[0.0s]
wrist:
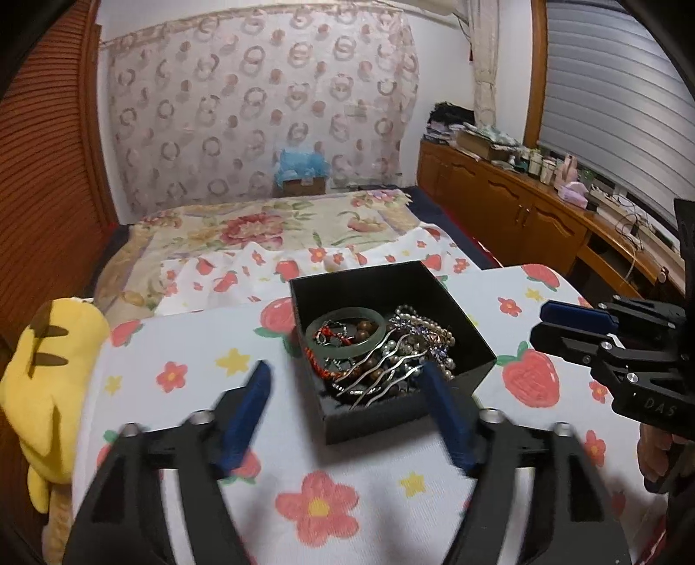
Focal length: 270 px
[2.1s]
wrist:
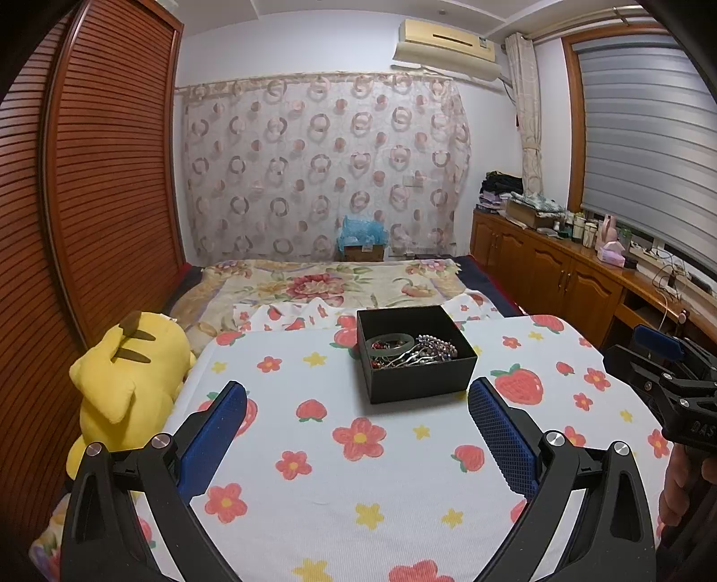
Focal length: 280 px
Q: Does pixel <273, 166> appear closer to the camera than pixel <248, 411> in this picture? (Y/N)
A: N
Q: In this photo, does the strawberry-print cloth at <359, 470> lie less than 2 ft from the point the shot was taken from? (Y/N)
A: Y
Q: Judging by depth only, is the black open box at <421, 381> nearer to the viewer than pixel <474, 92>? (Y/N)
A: Y
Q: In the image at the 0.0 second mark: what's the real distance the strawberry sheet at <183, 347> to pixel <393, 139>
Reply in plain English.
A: In the real scene, the strawberry sheet at <183, 347> and pixel <393, 139> are separated by 6.9 ft, point to point.
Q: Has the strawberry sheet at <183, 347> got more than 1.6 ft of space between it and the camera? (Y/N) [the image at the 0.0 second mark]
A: N
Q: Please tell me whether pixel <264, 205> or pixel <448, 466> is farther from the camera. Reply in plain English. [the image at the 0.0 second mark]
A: Between pixel <264, 205> and pixel <448, 466>, the greater distance from the camera belongs to pixel <264, 205>.
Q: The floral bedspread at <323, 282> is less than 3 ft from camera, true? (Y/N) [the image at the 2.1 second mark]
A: N
